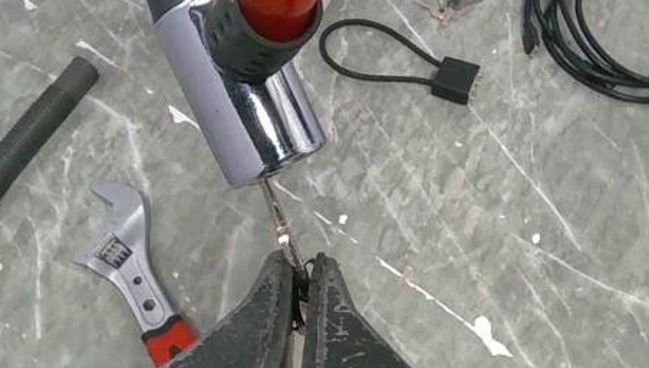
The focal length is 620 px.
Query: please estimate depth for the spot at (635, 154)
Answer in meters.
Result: 0.48 m
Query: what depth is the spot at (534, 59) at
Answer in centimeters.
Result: 53 cm
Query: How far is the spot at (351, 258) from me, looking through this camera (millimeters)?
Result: 452 mm
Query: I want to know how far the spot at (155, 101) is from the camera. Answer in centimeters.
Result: 52 cm
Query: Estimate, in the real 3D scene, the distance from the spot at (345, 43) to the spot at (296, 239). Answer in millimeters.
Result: 185 mm
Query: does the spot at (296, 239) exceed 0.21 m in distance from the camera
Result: yes
